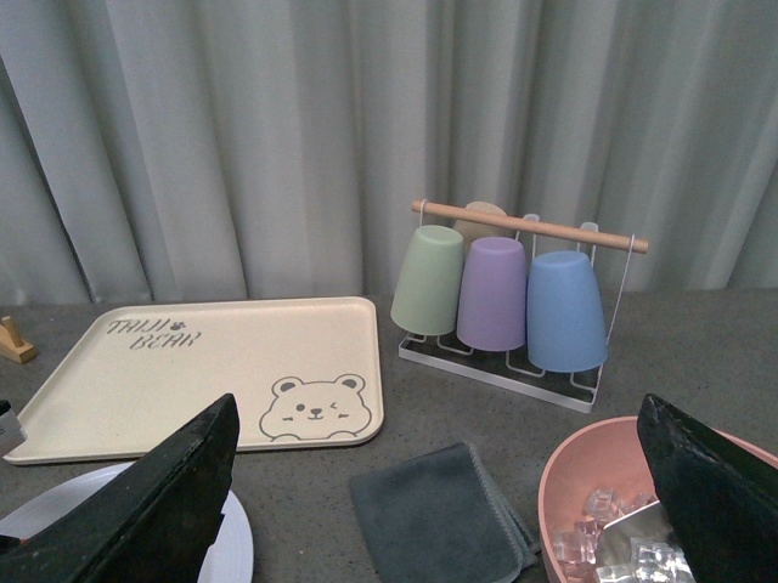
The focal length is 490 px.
Cam-frame fingertip up/down to face the plate at (232, 548): Down
the plate at (232, 548) observed depth: 365 millimetres
lateral correction for the plate at (232, 548): 128 millimetres to the left
